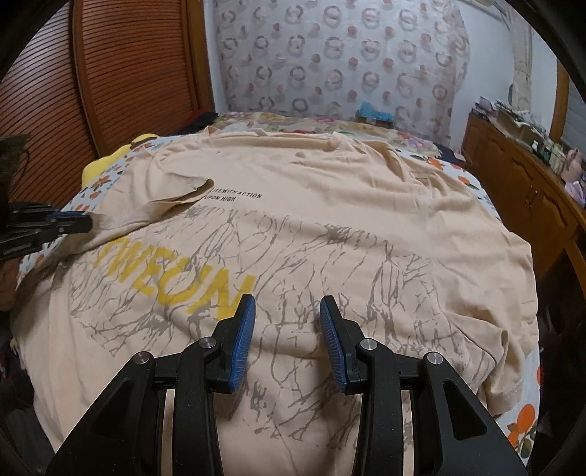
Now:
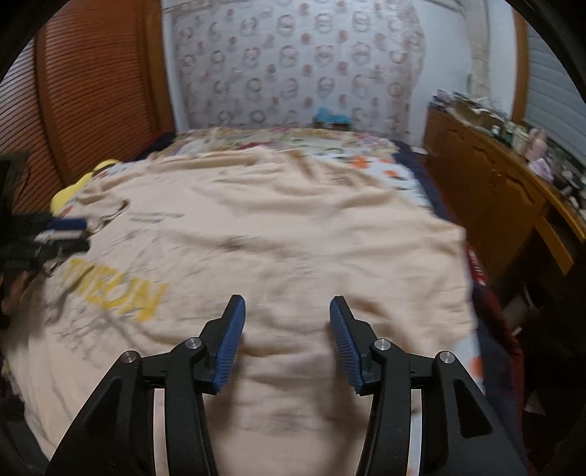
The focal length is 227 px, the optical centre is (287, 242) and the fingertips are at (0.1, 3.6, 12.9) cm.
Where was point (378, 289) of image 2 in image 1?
[480, 297]
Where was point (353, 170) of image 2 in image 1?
[438, 172]
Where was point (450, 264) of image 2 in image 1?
[525, 278]
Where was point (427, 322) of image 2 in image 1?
[518, 332]
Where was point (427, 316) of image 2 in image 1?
[518, 326]
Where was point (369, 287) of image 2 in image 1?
[472, 295]
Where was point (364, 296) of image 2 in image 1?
[467, 303]
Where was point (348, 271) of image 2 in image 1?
[452, 276]
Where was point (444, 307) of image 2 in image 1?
[524, 318]
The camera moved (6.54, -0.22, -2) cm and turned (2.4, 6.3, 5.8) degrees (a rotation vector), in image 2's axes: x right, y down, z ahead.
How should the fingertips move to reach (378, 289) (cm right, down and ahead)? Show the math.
Same point in image 1: (480, 297)
Lens distortion: too large to triangulate
Estimated depth ≈ 14.6 cm
Right of the camera ≈ 6.4 cm
Down from the camera ≈ 3.2 cm
From the fingertips = (right, down, depth) - fingertips = (6.4, 3.2, 14.6) - (0.1, 3.6, 12.9) = (6.3, -0.4, 1.7) cm
Between the fingers? no
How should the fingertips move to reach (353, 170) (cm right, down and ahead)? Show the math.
Same point in image 1: (438, 172)
Lens distortion: too large to triangulate
Estimated depth ≈ 25.2 cm
Right of the camera ≈ 8.0 cm
Down from the camera ≈ -8.6 cm
From the fingertips = (right, down, depth) - fingertips = (8.0, -8.6, 25.2) - (0.1, 3.6, 12.9) = (7.9, -12.2, 12.3) cm
Between the fingers? no
